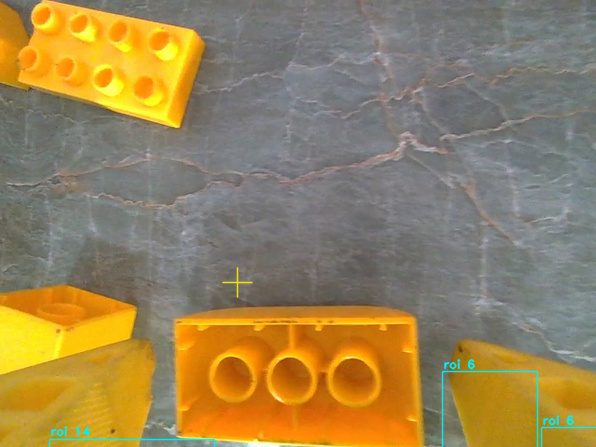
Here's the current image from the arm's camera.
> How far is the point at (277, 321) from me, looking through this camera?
9.0 cm.
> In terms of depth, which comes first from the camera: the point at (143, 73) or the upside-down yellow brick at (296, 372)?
The upside-down yellow brick at (296, 372).
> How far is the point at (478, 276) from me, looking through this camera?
10.7 cm.
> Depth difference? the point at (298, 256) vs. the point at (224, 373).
2.4 cm.
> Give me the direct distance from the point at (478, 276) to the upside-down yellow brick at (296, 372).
5.9 cm.
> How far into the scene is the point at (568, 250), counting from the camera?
10.2 cm.
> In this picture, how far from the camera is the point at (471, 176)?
10.9 cm.
